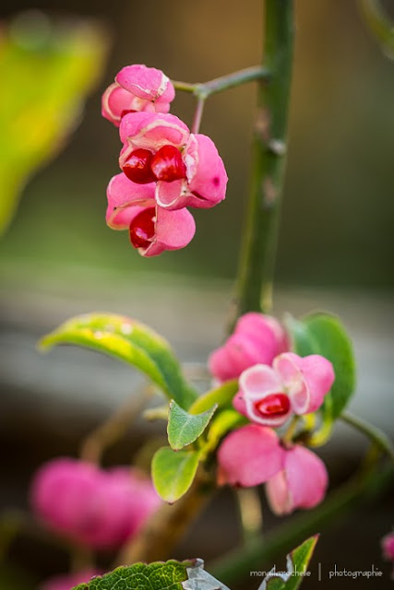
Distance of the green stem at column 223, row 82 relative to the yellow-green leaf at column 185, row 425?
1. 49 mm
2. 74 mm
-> 1.
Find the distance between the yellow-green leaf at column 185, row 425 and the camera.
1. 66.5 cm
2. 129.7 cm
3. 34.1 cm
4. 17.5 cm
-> 4.
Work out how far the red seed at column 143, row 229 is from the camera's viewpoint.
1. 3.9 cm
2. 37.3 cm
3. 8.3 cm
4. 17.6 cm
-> 4.
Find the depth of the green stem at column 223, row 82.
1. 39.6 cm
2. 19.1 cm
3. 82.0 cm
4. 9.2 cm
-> 2.
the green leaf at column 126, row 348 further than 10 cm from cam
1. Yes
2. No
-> 1.
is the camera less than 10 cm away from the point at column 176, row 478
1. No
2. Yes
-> 1.
